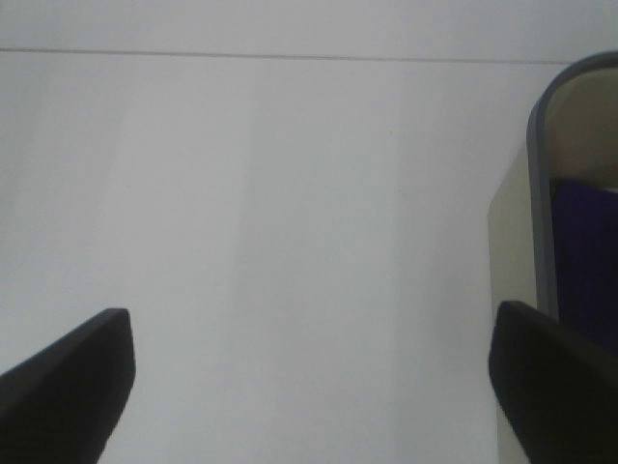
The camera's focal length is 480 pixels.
The camera's distance to the spot at pixel [304, 57] comes out to 535 millimetres.
The camera's distance to the spot at pixel [302, 139] comes out to 512 millimetres.
The camera's distance to the spot at pixel [15, 222] comes out to 534 millimetres.
The camera's distance to the spot at pixel [194, 399] comes out to 464 millimetres.
The camera's distance to the spot at pixel [347, 300] comes out to 467 millimetres.
